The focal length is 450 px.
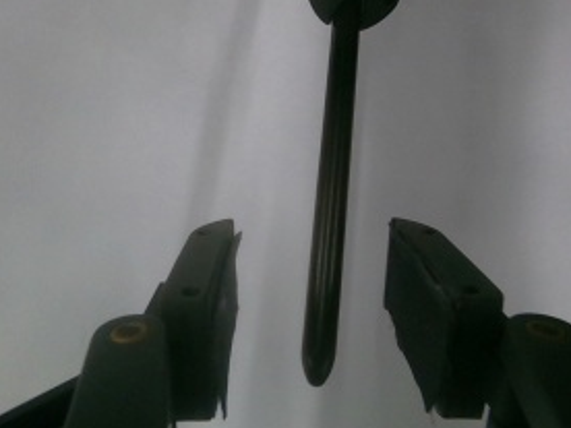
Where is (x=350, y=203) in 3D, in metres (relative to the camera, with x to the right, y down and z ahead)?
(0.024, -0.004, 0.171)

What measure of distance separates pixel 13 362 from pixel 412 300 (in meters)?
0.138

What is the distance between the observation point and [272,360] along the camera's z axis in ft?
0.517

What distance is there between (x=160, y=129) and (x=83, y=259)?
0.056 m

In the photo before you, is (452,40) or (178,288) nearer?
(178,288)

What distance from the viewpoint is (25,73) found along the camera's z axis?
169mm

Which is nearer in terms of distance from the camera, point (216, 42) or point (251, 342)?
point (251, 342)

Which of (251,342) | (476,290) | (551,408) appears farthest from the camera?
(251,342)

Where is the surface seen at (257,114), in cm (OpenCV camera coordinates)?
(-1.1, -3.8, 17.4)

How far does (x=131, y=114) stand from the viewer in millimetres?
169

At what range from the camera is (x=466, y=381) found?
0.247 feet

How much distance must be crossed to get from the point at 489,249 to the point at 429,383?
0.106 meters

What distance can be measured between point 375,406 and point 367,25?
0.125 metres

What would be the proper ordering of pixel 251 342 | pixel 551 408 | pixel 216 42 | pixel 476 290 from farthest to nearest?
1. pixel 216 42
2. pixel 251 342
3. pixel 476 290
4. pixel 551 408

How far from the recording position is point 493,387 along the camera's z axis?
7.3cm

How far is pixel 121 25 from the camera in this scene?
176 millimetres

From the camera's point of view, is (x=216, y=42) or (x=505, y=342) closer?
(x=505, y=342)

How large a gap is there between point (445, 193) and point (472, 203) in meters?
0.011

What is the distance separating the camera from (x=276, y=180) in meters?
0.170

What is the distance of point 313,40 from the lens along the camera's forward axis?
0.597 ft

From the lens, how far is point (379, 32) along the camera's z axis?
185mm

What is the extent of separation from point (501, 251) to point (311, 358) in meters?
0.110

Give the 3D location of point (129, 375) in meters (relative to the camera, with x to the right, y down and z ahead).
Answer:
(-0.021, 0.022, 0.059)
